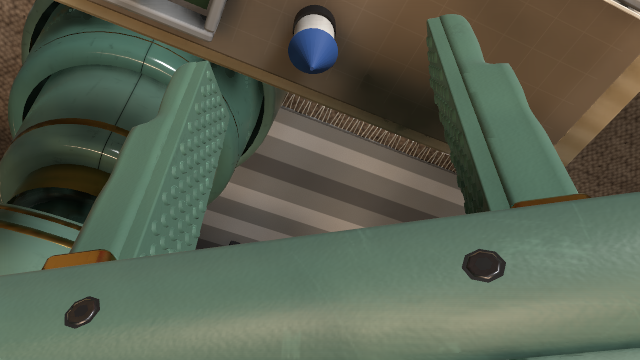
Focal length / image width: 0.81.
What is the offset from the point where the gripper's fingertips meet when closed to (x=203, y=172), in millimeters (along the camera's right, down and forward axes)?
(-29, 30, -20)

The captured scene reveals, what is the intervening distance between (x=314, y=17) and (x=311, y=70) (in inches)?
1.48

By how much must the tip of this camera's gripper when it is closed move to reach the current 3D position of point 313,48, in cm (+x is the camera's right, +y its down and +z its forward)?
(-0.4, -3.4, 10.9)

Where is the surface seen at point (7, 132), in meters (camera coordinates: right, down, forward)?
(-0.814, -0.124, 1.355)

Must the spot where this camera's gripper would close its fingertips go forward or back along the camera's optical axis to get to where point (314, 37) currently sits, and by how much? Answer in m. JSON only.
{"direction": "forward", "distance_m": 0.111}

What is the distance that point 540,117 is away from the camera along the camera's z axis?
1.089 ft

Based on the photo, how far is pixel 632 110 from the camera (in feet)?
4.183

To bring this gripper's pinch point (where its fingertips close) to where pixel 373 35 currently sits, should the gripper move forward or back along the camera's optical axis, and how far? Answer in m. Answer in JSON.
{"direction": "forward", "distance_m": 0.148}

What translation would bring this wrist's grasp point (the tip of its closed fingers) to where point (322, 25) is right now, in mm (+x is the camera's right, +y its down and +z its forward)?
(1, -49, 122)

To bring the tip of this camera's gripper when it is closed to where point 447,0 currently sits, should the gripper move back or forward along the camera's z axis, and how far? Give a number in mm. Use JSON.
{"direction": "forward", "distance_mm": 134}

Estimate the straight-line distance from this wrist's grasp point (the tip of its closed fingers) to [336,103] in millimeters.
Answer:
194

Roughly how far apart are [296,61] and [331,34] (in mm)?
25

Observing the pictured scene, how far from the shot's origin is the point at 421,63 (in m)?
0.309

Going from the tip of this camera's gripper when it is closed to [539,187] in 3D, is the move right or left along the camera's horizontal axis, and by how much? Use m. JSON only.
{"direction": "right", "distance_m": 0.035}

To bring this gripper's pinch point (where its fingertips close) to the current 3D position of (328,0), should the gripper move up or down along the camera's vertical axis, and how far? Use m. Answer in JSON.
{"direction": "up", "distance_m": 0.067}

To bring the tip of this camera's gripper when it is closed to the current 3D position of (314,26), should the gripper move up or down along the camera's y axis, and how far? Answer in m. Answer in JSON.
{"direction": "up", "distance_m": 0.048}

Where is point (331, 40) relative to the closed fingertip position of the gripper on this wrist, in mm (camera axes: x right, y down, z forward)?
(6, -40, 115)

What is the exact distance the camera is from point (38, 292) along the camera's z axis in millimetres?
71

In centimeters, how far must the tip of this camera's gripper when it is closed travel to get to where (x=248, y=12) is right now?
15.9

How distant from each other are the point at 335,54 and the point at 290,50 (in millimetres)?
23
